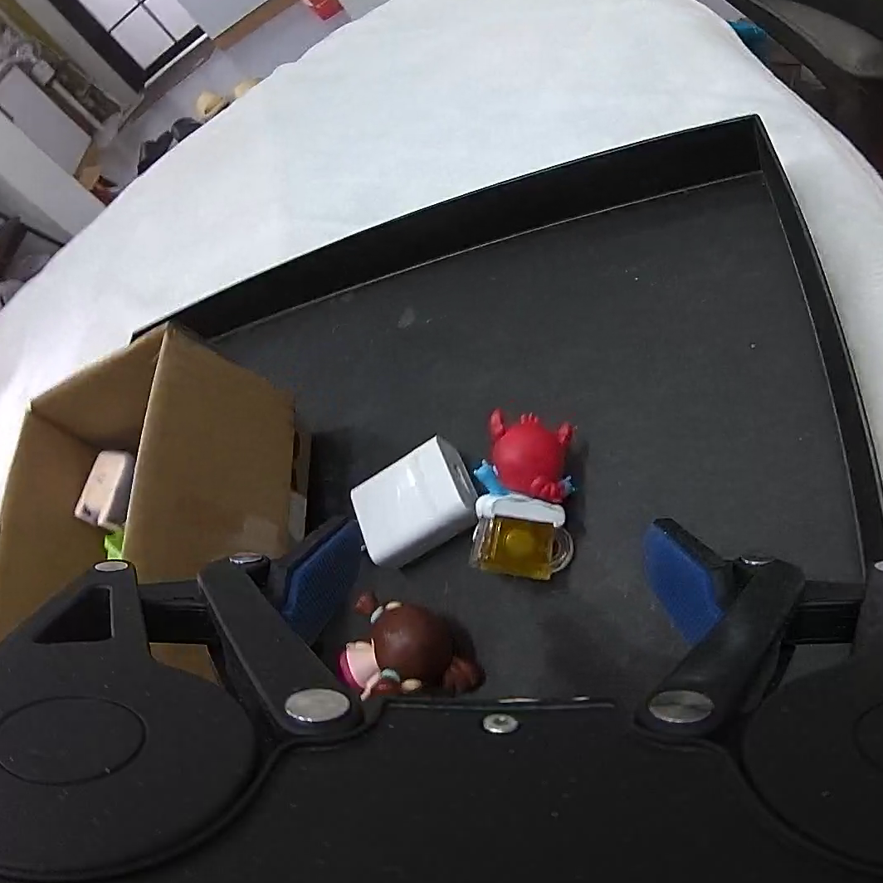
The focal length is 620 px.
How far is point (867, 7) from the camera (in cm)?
26.6
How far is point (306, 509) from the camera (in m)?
0.26
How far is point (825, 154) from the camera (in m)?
0.24
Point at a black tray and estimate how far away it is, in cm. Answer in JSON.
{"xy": [641, 294], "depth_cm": 24.9}
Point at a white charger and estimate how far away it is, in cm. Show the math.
Pixel: (416, 504)
Opposite edges: (391, 465), (438, 545)
Size in pixels = √((438 - 391)² + (545 - 465)²) = 93 px
Actual size ≈ 3.7 cm
Distance = focal length · actual size / size in pixels = 620 · 3.7 / 93 = 24.7 cm
